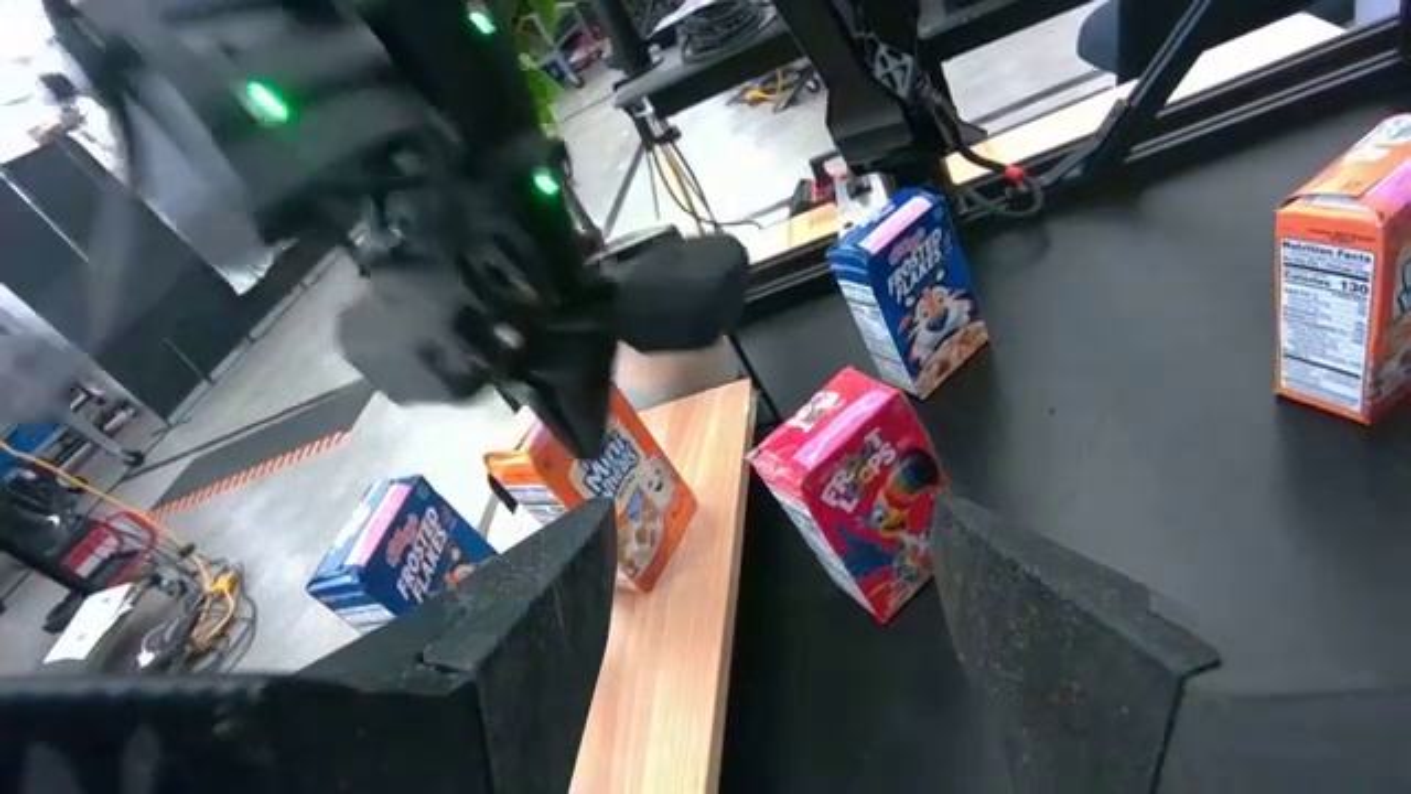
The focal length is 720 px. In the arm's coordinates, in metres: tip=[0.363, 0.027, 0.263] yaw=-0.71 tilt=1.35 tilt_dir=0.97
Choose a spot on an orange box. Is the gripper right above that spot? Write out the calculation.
Orange box: pixel (1345, 219)
Going straight down, the gripper lands: below the picture
Offset right in the picture ≈ 0.215 m
Offset up in the picture ≈ 0.202 m
Picture right, in the arm's axes = (cos(yaw), sin(yaw)) = (cos(-0.71), sin(-0.71)) = (0.758, -0.652)
Picture up, in the arm's axes = (-sin(yaw), cos(yaw)) = (0.652, 0.758)
Move = offset right × picture right + offset up × picture up = 0.215 × (0.758, -0.652) + 0.202 × (0.652, 0.758) = (0.295, 0.013) m
Goal = tip + move = (0.363, 0.027) + (0.295, 0.013) = (0.658, 0.040) m
Length of the move = √(0.295² + 0.013²) = 0.295 m
Lined up (within 0.02 m)? 0.295 ≥ 0.02, so no
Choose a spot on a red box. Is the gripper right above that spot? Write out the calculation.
Red box: pixel (845, 462)
Going straight down, the gripper lands: below the picture
Offset right in the picture ≈ -0.012 m
Offset up in the picture ≈ 0.184 m
Picture right, in the arm's axes = (cos(yaw), sin(yaw)) = (cos(-0.71), sin(-0.71)) = (0.758, -0.652)
Picture up, in the arm's axes = (-sin(yaw), cos(yaw)) = (0.652, 0.758)
Move = offset right × picture right + offset up × picture up = -0.012 × (0.758, -0.652) + 0.184 × (0.652, 0.758) = (0.111, 0.147) m
Goal = tip + move = (0.363, 0.027) + (0.111, 0.147) = (0.474, 0.174) m
Length of the move = √(0.111² + 0.147²) = 0.184 m
Lined up (within 0.02 m)? 0.184 ≥ 0.02, so no
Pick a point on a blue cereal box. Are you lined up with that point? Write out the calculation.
Blue cereal box: pixel (898, 261)
Going straight down, the gripper lands: below the picture
Offset right in the picture ≈ 0.052 m
Offset up in the picture ≈ 0.341 m
Picture right, in the arm's axes = (cos(yaw), sin(yaw)) = (cos(-0.71), sin(-0.71)) = (0.758, -0.652)
Picture up, in the arm's axes = (-sin(yaw), cos(yaw)) = (0.652, 0.758)
Move = offset right × picture right + offset up × picture up = 0.052 × (0.758, -0.652) + 0.341 × (0.652, 0.758) = (0.262, 0.225) m
Goal = tip + move = (0.363, 0.027) + (0.262, 0.225) = (0.625, 0.252) m
Length of the move = √(0.262² + 0.225²) = 0.345 m
Lined up (within 0.02 m)? 0.345 ≥ 0.02, so no
